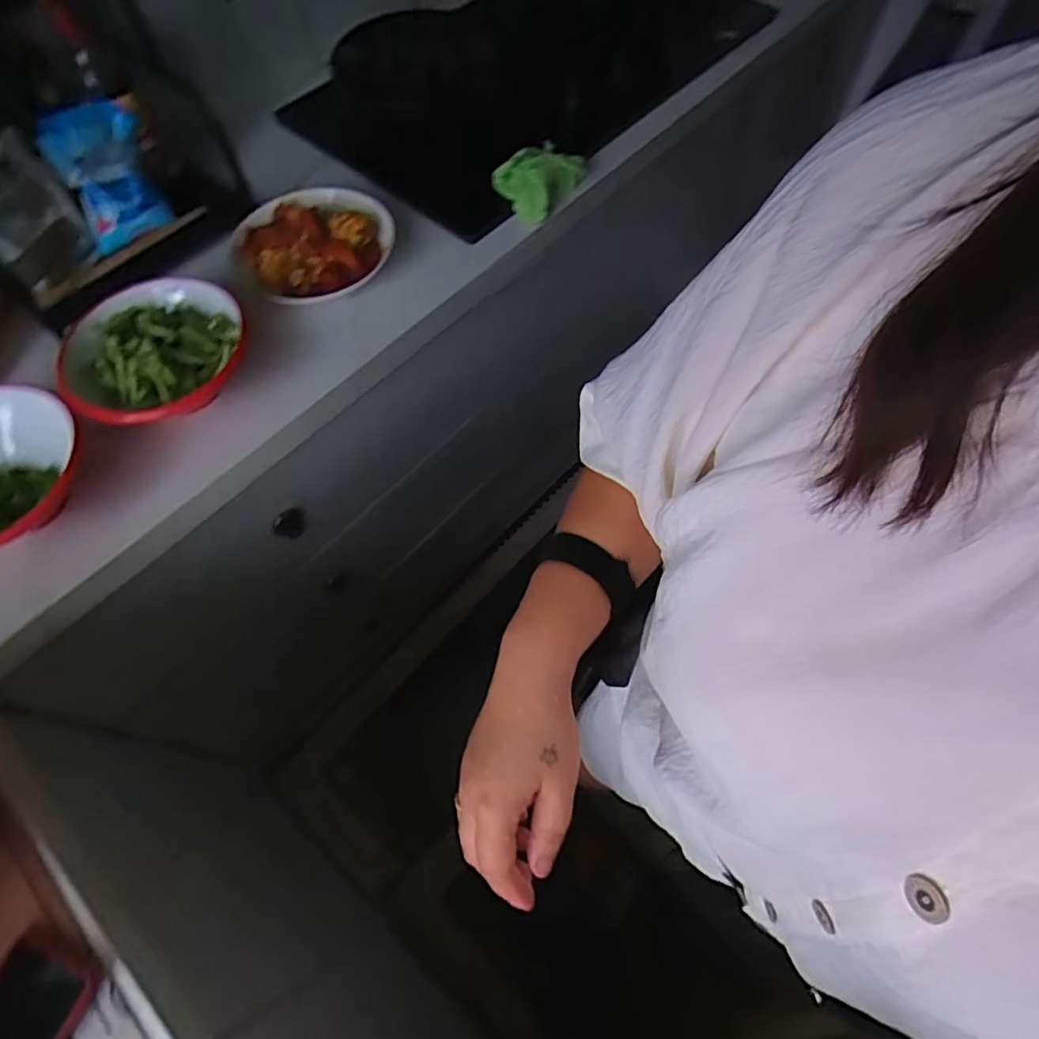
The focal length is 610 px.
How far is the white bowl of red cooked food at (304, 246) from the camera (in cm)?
78.9
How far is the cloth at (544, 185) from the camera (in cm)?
82.8
